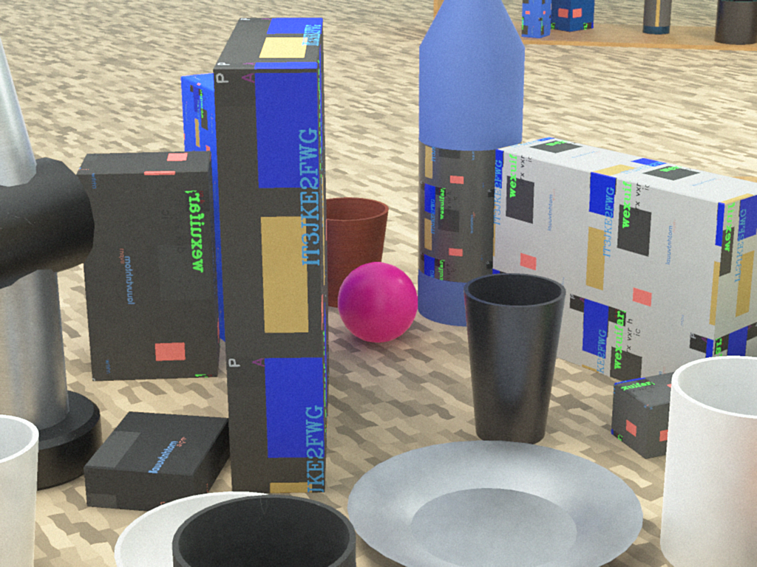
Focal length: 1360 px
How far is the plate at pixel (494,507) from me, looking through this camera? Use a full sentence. In this image, the depth of the plate at pixel (494,507) is roughly 0.861m.
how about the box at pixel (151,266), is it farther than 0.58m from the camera Yes.
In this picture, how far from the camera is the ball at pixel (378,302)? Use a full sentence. Seen from the camera, the ball at pixel (378,302) lies at a depth of 1.098m.
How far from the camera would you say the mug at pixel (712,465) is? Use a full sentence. From where the picture was taken, the mug at pixel (712,465) is about 0.760m away.
